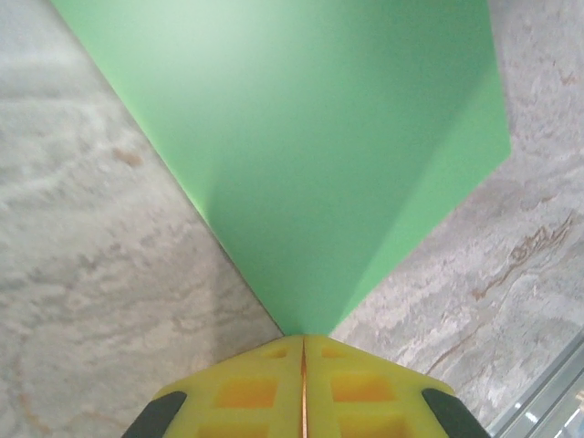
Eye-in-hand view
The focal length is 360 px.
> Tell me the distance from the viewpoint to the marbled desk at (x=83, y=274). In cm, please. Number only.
6.3
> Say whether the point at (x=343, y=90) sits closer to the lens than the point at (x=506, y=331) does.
Yes.
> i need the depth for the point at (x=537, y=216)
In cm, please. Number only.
14.9
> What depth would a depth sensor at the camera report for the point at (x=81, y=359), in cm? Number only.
6.6
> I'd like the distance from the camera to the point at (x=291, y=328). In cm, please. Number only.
8.9
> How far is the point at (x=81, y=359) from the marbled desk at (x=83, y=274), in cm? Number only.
1.7
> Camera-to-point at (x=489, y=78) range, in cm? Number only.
11.0
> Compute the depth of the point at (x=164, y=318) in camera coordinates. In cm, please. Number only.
7.3
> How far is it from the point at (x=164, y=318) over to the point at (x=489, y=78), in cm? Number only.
11.5
